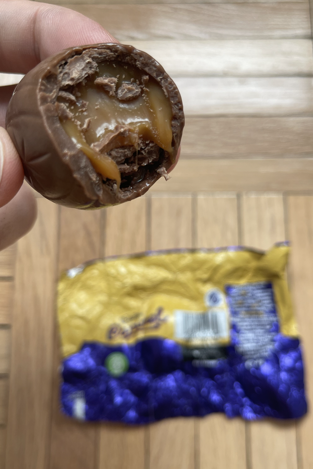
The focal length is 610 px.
**I want to know how far the caramel filling near (115, 115) is from the camera. Reply in plain English.**
Around 18.5 cm.

**dist the candy wrapper near (180, 336) to the chocolate shell near (68, 156)? Reply in plain English.**
approx 11.7 cm

**So how far is the caramel filling near (115, 115) from pixel (132, 258)? Reply in plain English.**
Straight line: 9.9 cm.

**Tell me the distance between the camera and the candy wrapper near (180, 336). Reply in plain English.**
Depth: 26.5 cm.

**Is pixel (249, 53) in excess of 40 cm from the lens?**
no

**Tell me how far into the scene the nutrition panel on wrapper near (252, 320) sits, measured from the camera. Reply in plain English.**
Approximately 26.7 cm.

**How much distance separates the camera from the chocolate shell near (68, 156)? Reply in plain English.**
Estimated at 17.6 cm.

